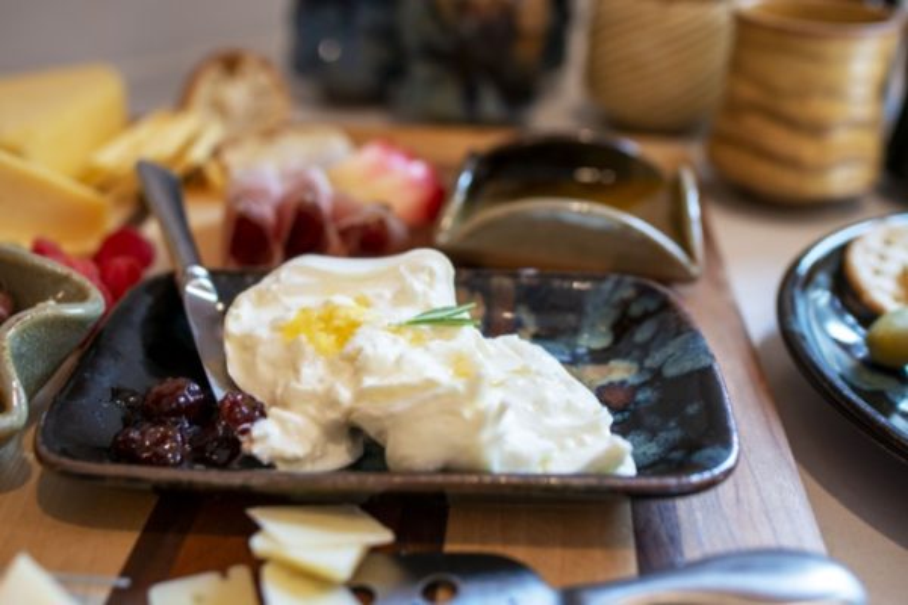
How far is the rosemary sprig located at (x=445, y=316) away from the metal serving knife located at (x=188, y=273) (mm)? 107 millimeters
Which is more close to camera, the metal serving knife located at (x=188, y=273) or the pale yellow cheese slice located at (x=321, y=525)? The pale yellow cheese slice
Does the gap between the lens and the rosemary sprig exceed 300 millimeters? Yes
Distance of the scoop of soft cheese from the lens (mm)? 390 millimeters
